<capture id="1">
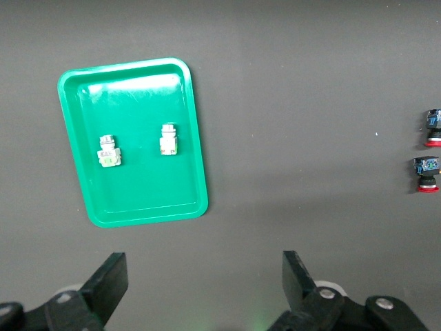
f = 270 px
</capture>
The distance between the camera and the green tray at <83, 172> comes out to 0.560 metres.
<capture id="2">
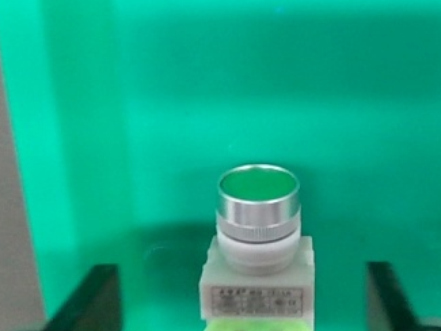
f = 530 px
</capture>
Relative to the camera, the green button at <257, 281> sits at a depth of 0.171 metres.
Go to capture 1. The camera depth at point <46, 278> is 0.644 metres.
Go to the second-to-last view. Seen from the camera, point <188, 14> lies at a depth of 0.518 metres.
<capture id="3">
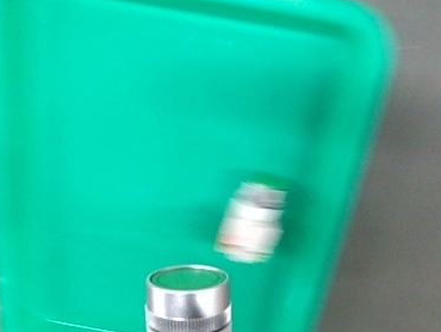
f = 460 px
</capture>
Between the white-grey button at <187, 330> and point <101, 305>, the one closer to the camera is the white-grey button at <187, 330>.
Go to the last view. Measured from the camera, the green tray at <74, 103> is 0.346 metres away.
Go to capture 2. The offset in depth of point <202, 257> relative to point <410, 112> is 0.032 metres.
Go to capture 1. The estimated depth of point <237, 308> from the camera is 0.667 metres.
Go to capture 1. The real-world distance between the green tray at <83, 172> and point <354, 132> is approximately 0.584 metres.
